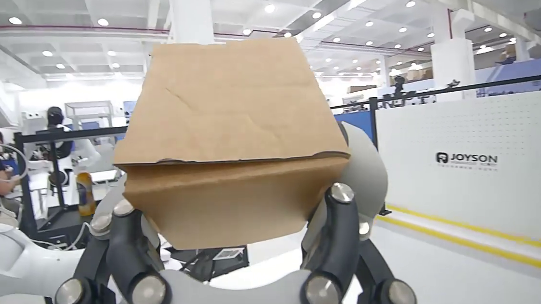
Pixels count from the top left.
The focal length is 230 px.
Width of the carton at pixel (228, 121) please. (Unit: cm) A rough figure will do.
roughly 8 centimeters
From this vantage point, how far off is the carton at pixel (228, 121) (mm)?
roughly 93 millimeters
